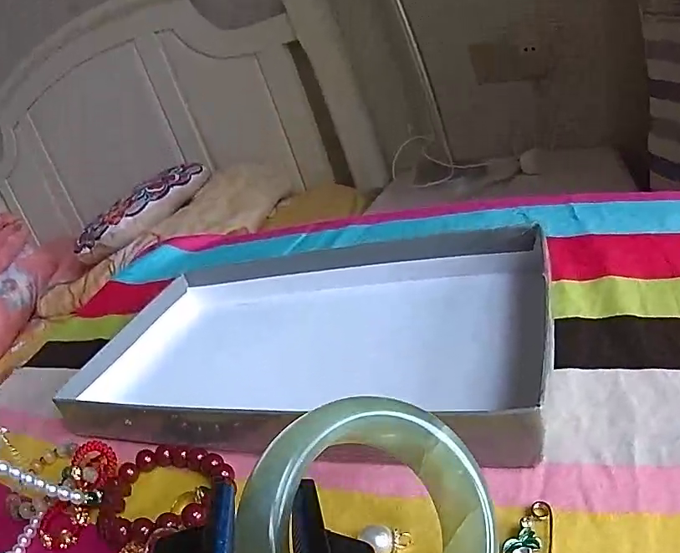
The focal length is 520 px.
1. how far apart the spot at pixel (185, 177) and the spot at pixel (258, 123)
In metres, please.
It comes to 0.229 metres.
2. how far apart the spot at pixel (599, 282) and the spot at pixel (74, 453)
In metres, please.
It comes to 0.337 metres.
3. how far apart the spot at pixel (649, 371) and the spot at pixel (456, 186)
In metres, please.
It comes to 0.768 metres.
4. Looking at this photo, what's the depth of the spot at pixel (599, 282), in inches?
Around 11.3 inches.
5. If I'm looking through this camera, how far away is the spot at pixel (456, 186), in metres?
0.945 metres or so.
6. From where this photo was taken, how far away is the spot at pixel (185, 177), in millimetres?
That's 1115 millimetres.
